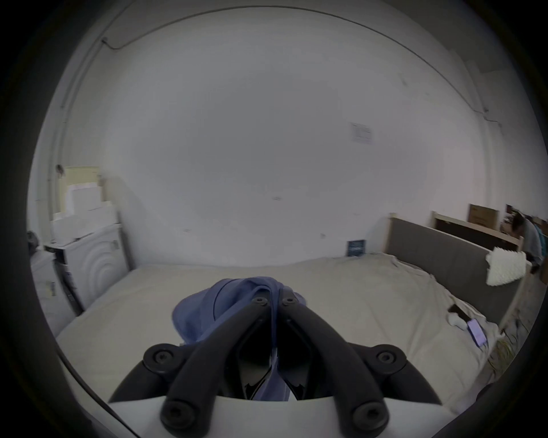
Q: How far off is point [238, 226] from whoever took this picture?
[1] 1.097 meters
[2] 0.551 meters
A: 1
Q: So how far away from us is point [393, 211] in this picture?
[1] 1.194 meters
[2] 2.352 meters
A: 1
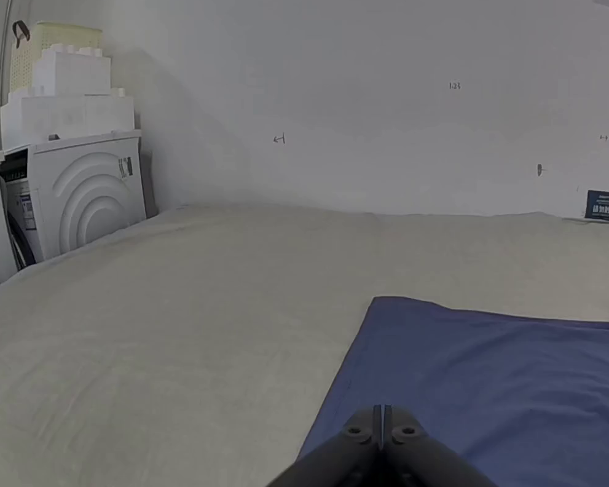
Q: How far off is point [146, 436] from whoever took this picture?
[1] 0.590 meters
[2] 0.305 meters
A: 2
Q: So how far away from us is point [263, 109] in this picture?
[1] 2.683 meters
[2] 0.612 meters
[3] 5.618 meters
[4] 1.281 meters
A: 4
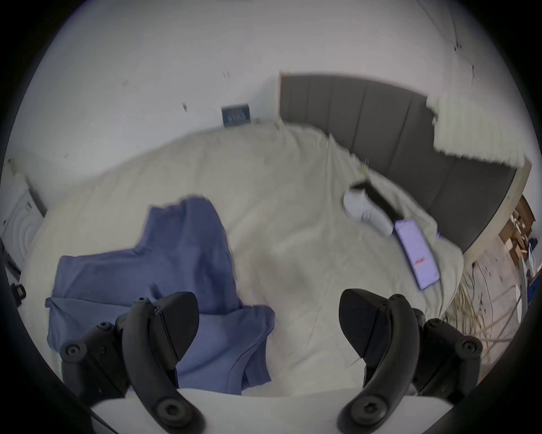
Q: How far off is point [316, 117] from whoever took this picture?
[1] 0.905 meters
[2] 1.370 meters
[3] 2.076 meters
[4] 0.597 meters
A: 4
Q: So how far away from us is point [355, 162] in this picture?
[1] 0.120 meters
[2] 0.849 meters
[3] 0.443 meters
[4] 0.231 meters
A: 3
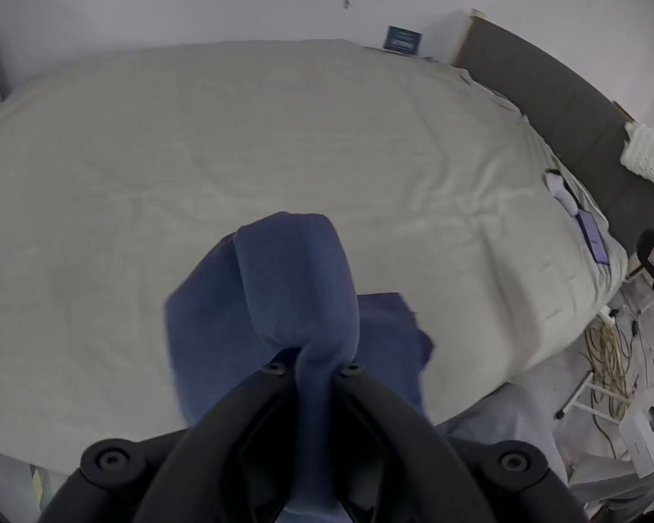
Q: How far off is point [247, 159] from whoever took this picture?
[1] 0.181 meters
[2] 0.354 meters
A: 2
Q: So how far away from us is point [489, 332] in this picture?
[1] 0.805 meters
[2] 0.307 meters
[3] 0.190 meters
[4] 0.497 meters
A: 2
